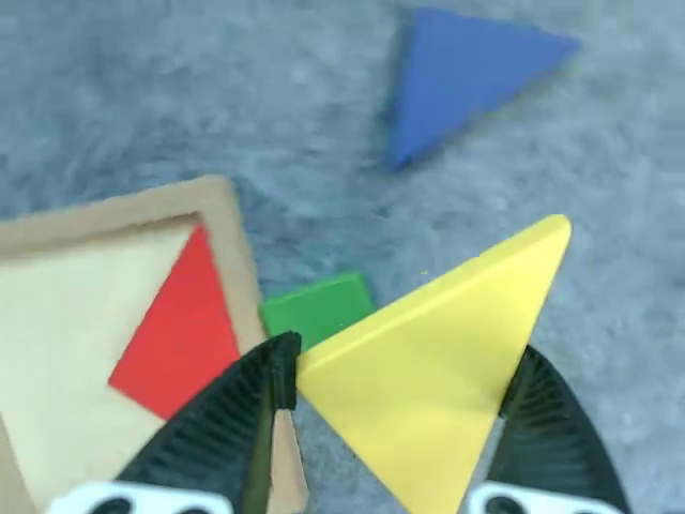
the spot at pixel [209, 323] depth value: 0.159 meters
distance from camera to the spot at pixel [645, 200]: 0.146 meters
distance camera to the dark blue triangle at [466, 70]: 0.137 meters
